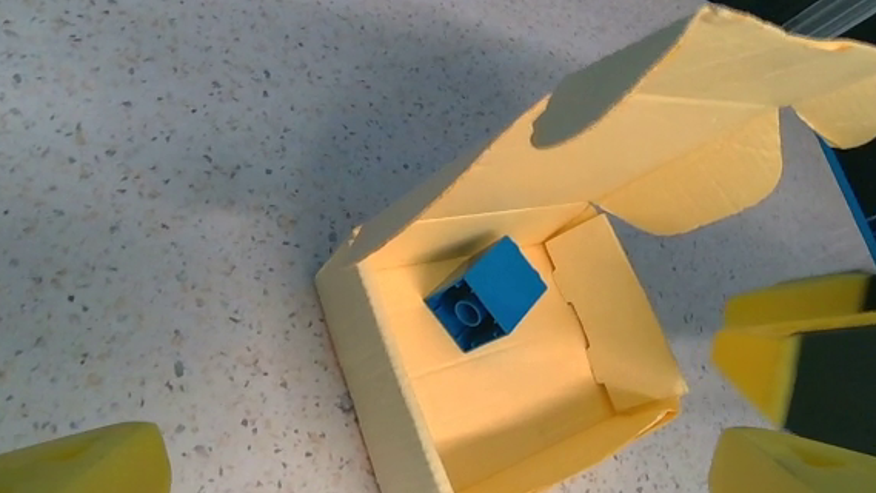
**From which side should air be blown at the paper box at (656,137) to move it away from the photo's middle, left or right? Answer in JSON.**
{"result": "left"}

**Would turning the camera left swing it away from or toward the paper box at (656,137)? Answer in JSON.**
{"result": "away from"}

